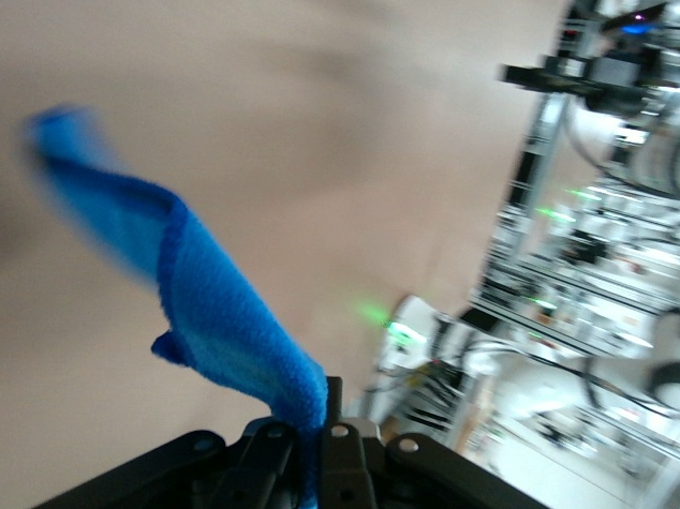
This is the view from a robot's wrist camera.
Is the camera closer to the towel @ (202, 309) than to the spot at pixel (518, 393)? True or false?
True.
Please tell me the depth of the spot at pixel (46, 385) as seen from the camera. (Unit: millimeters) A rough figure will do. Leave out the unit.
426
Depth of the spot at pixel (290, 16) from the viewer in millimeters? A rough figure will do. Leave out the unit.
508
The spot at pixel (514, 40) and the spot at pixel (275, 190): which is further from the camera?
spot at pixel (514, 40)
